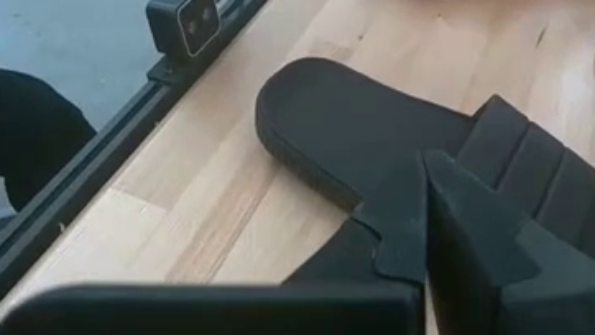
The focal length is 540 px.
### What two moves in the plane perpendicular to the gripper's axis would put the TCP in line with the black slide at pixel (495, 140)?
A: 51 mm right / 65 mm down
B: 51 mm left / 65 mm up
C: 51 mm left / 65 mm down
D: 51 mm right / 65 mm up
A

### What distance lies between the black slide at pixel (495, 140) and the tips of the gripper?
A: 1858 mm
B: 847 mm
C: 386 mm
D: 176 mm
D

